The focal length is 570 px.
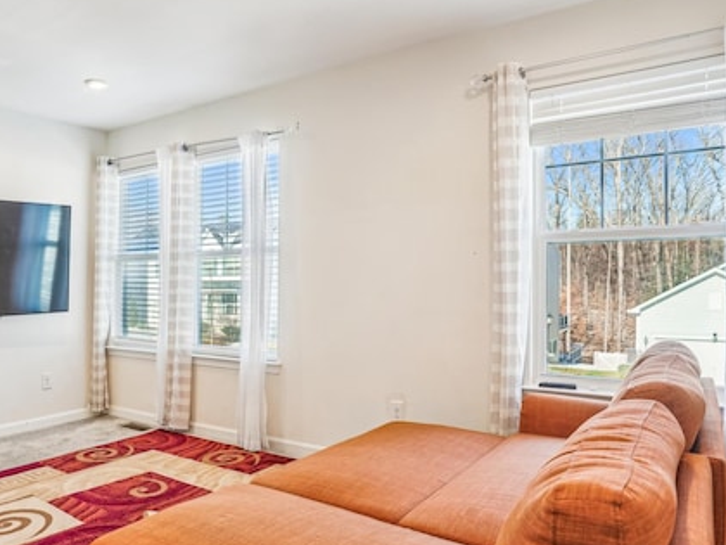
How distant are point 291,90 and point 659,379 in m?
2.95

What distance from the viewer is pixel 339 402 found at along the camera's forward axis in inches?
141

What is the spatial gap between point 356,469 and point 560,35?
2.34 metres

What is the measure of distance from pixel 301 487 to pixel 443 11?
2379mm

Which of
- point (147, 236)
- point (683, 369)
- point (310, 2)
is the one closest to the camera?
point (683, 369)

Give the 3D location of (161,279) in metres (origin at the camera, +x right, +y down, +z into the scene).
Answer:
(-1.58, 0.05, 4.30)

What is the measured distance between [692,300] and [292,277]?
2202 millimetres

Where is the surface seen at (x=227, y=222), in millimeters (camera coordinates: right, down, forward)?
(-1024, -374, 4184)

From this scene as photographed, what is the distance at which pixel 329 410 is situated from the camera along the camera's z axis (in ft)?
11.9

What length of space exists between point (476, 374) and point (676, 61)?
1717 mm

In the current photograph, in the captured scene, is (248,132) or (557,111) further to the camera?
(248,132)

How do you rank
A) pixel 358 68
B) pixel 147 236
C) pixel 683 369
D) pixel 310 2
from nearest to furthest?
pixel 683 369 < pixel 310 2 < pixel 358 68 < pixel 147 236

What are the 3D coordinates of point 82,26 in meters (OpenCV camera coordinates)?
(-1.49, -1.30, 2.92)

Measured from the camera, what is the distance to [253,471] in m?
3.40

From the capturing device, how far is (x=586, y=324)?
3046 mm

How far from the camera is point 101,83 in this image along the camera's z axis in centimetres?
372

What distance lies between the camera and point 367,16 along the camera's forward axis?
3000 mm

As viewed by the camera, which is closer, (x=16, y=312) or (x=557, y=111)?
(x=557, y=111)

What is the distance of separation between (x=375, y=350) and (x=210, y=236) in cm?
165

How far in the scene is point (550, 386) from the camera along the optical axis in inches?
119

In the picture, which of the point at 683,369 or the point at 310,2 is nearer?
the point at 683,369

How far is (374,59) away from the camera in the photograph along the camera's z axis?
354cm

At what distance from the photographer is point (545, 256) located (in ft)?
10.3
